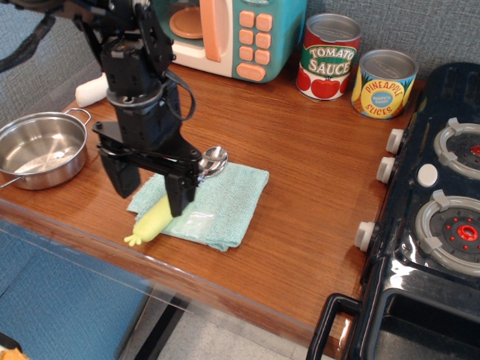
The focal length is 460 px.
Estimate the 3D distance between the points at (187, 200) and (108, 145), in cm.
8.0
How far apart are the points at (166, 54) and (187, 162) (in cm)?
8.2
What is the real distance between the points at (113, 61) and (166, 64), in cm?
3.8
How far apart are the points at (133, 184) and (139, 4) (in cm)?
17.8
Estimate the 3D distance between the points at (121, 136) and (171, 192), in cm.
5.8
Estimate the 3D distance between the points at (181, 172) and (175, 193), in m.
0.020
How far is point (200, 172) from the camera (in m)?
0.356
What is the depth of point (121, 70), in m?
0.309
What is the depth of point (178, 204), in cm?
37.1
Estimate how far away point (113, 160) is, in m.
0.377
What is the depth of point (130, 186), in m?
0.410
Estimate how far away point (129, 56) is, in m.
0.301
